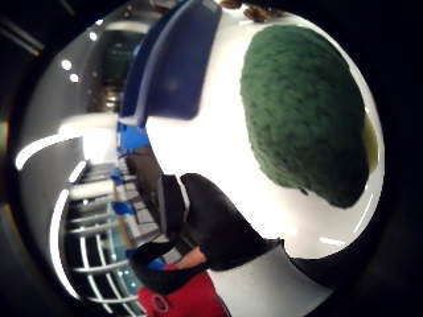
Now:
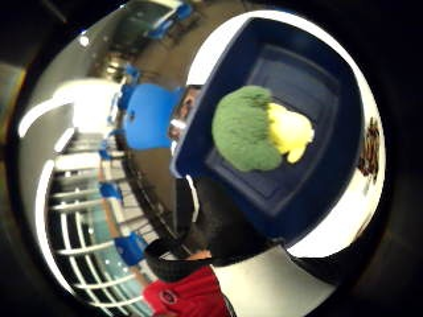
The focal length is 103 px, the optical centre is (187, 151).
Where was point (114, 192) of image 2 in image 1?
[128, 209]
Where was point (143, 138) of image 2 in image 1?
[132, 138]
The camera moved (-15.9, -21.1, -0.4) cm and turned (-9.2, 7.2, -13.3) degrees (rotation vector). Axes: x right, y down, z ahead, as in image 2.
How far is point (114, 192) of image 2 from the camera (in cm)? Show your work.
Match in image 1: (128, 209)
Lens distortion: too large to triangulate
Depth ≈ 146.3 cm
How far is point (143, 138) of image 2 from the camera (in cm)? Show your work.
Match in image 1: (132, 138)
Lens distortion: too large to triangulate
Depth ≈ 61.0 cm
